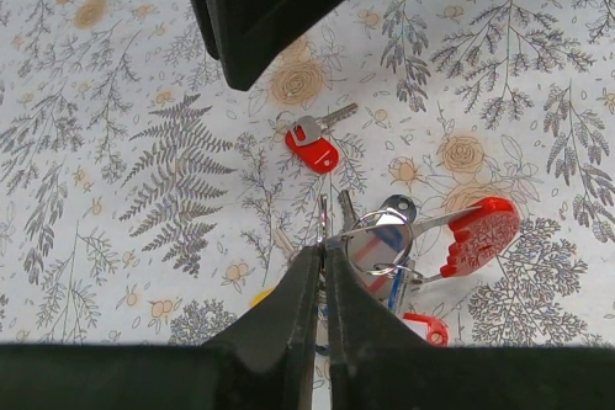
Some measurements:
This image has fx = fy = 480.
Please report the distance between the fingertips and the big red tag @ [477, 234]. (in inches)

The straight-line distance between the gripper tips and the big red tag @ [477, 234] is 3 inches.

